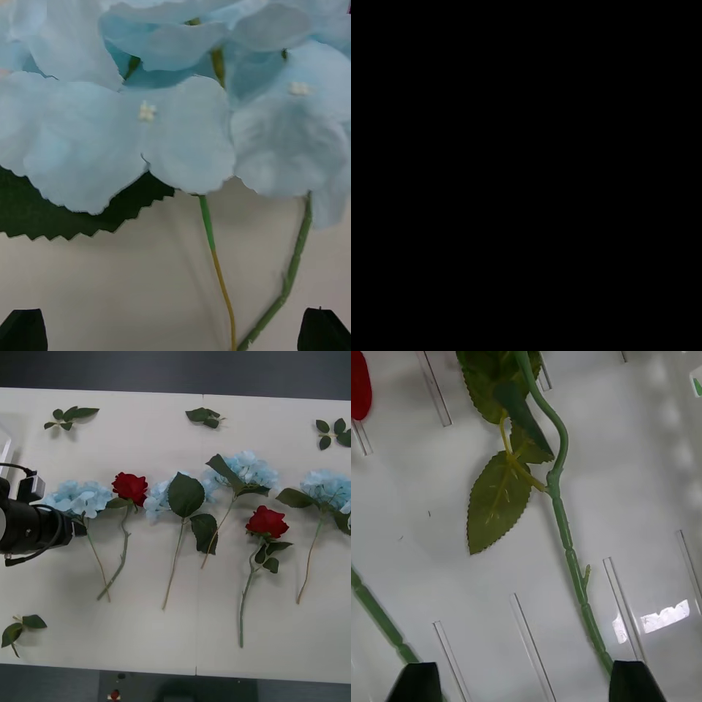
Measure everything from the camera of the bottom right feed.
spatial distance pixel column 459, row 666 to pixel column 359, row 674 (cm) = 5.8
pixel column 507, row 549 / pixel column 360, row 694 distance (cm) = 12.0
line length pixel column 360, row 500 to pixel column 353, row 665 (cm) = 9.5
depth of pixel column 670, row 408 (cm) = 18.0
